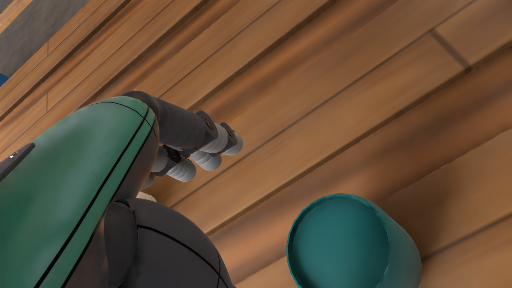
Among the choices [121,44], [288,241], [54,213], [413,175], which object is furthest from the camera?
[121,44]

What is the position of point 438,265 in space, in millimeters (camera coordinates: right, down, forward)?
(105, 70, 221)

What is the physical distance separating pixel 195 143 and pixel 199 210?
17.1 centimetres

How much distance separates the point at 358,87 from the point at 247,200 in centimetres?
12.4

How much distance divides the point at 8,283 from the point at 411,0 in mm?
315

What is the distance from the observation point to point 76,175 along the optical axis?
9.2 cm

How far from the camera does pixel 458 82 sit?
263 mm

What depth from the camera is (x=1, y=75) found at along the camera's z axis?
237.0 cm

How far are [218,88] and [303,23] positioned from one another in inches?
4.09

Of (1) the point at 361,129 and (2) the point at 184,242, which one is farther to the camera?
(1) the point at 361,129

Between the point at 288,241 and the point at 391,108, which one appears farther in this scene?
the point at 391,108

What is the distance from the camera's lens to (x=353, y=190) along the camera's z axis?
0.898ft

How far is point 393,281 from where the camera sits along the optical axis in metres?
0.182

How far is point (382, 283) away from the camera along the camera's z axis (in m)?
0.178

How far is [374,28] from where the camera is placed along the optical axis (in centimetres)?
30.8

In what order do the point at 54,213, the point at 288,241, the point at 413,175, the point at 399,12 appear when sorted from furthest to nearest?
1. the point at 399,12
2. the point at 413,175
3. the point at 288,241
4. the point at 54,213

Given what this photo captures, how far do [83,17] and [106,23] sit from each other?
0.067 m

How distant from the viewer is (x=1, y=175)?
0.090 metres

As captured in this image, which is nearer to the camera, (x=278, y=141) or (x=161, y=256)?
(x=161, y=256)

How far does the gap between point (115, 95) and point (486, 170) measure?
16.62 inches

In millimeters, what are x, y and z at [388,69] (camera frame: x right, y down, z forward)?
(99, -56, 287)

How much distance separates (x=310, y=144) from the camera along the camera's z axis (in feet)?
0.980

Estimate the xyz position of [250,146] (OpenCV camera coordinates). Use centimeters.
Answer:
(-0.5, 0.2, 33.1)
